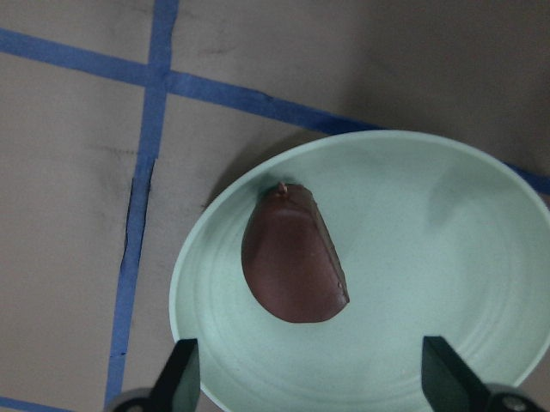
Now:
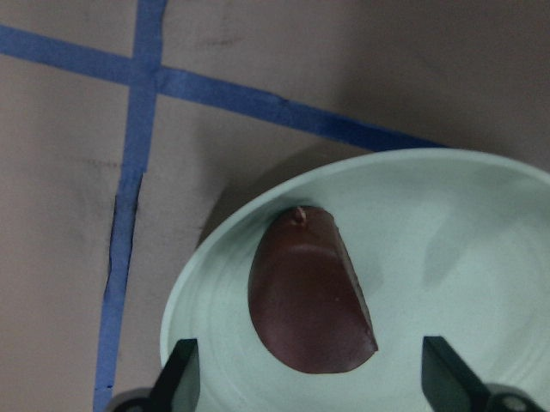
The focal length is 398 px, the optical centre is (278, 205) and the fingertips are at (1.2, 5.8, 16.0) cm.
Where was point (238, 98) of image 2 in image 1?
[232, 96]
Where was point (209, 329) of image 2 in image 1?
[210, 295]
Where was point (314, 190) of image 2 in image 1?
[295, 170]
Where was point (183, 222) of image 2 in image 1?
[188, 201]
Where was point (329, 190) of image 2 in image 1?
[308, 169]
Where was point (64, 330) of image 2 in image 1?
[85, 300]
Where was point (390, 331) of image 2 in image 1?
[363, 291]
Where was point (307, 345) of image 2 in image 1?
[291, 297]
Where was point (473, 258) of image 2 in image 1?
[432, 230]
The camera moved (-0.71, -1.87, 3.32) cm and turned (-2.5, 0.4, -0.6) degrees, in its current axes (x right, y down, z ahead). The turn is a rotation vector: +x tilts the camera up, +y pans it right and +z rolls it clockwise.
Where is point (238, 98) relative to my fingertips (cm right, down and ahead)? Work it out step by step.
Same point in image 1: (232, 96)
Lens distortion: small
With the camera's turn undone = (232, 96) rotated by (2.5, -0.4, 0.6) degrees = (230, 76)
Shift in y = 76 − 98 = -22 px
Pixels from centre = 76 − 205 = -129 px
Depth = (focal length × move down − pixels from centre × move ahead) / shift = (398 × (-1.87) − (-129) × 3.32) / (-22) = (-744.26 − (-428.28)) / (-22) = -315.98 / (-22) = 14.4 cm
Right of the camera = (x − centre x) × depth / focal length = (238 − 278) × 14.4 / 398 = -1.4 cm
Down from the camera = (y − centre y) × depth / focal length = (98 − 205) × 14.4 / 398 = -3.9 cm
From the fingertips = (right, down, depth) − fingertips = (-1.4, -3.9, 14.4) − (1.2, 5.8, 16.0) = (-2.6, -9.7, -1.6) cm
If I closed now, would that point be between the fingertips? no
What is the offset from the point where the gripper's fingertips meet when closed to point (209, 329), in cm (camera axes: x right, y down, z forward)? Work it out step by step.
Same point in image 1: (210, 295)
Lens distortion: small
With the camera's turn undone = (210, 295) rotated by (2.5, -0.4, 0.6) degrees = (207, 276)
Shift in y = 276 − 329 = -53 px
Pixels from centre = 276 − 205 = 71 px
Depth = (focal length × move down − pixels from centre × move ahead) / shift = (398 × (-1.87) − 71 × 3.32) / (-53) = (-744.26 − 235.72) / (-53) = -979.98 / (-53) = 18.5 cm
Right of the camera = (x − centre x) × depth / focal length = (209 − 278) × 18.5 / 398 = -3.2 cm
Down from the camera = (y − centre y) × depth / focal length = (329 − 205) × 18.5 / 398 = 5.8 cm
From the fingertips = (right, down, depth) − fingertips = (-3.2, 5.8, 18.5) − (1.2, 5.8, 16.0) = (-4.4, 0.0, 2.5) cm
If I closed now, would that point be between the fingertips? no
